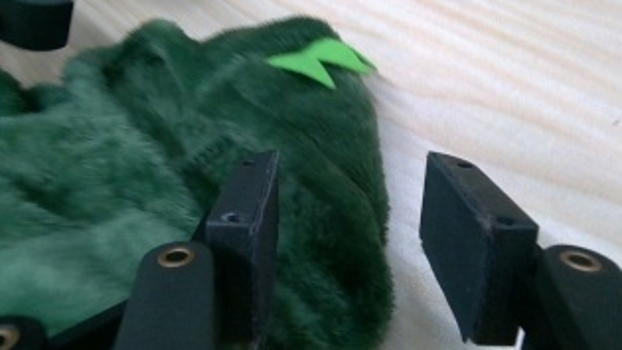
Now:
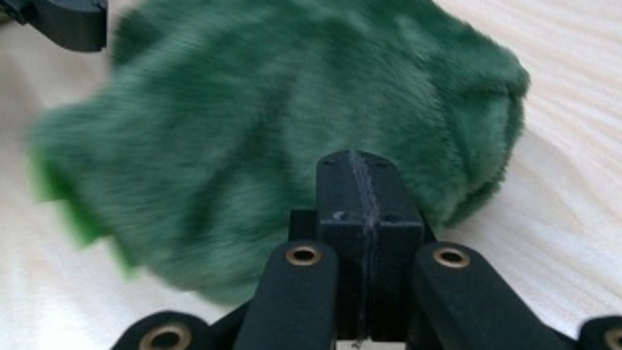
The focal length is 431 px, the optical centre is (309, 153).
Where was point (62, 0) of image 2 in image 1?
moved
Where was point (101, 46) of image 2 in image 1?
moved
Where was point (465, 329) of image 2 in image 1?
on the gripper
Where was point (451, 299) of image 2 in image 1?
on the gripper
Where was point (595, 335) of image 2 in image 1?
on the gripper
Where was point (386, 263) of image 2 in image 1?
on the gripper
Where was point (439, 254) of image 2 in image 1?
on the gripper
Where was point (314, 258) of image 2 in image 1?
on the gripper
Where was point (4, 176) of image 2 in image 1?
out of view
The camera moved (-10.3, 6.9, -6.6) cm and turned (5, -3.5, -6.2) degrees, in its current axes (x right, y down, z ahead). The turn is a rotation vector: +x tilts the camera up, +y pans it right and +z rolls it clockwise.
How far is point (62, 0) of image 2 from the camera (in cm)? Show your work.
In image 1: it moved, so can't triangulate
Estimated depth ~ 13.6 cm
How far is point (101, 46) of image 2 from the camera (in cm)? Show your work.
In image 1: it moved, so can't triangulate
Estimated depth ~ 14.7 cm
